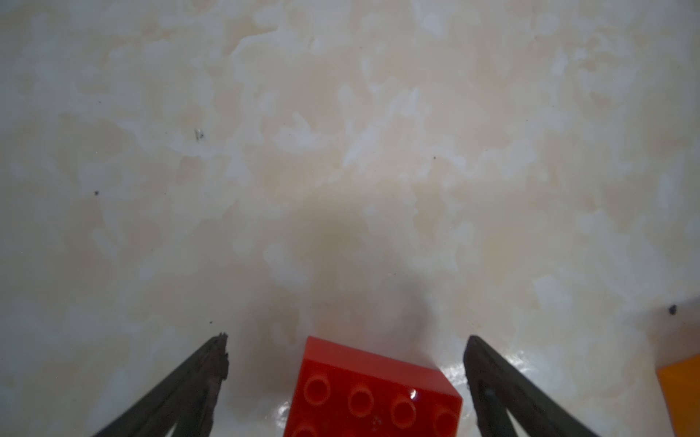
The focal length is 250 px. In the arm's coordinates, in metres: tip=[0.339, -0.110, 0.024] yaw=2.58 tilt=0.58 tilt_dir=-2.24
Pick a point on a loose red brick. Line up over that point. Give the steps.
Loose red brick: at (370, 394)
Going straight down, the gripper lands at: (347, 350)
Error right in the image ≈ 0.008 m
Error up in the image ≈ -0.011 m
Image right, in the arm's axes = (cos(yaw), sin(yaw)) = (cos(2.58), sin(2.58)) = (-0.846, 0.533)
Image up, in the arm's axes = (-sin(yaw), cos(yaw)) = (-0.533, -0.846)
Move = error right · image right + error up · image up = 0.008 · (-0.846, 0.533) + (-0.011) · (-0.533, -0.846) = (-0.001, 0.014) m
Target = tip + move = (0.339, -0.110) + (-0.001, 0.014) = (0.338, -0.096) m
Length of the move = √((-0.001)² + 0.014²) = 0.014 m
Lined up before the move (within 0.02 m)? 0.014 < 0.02, so yes
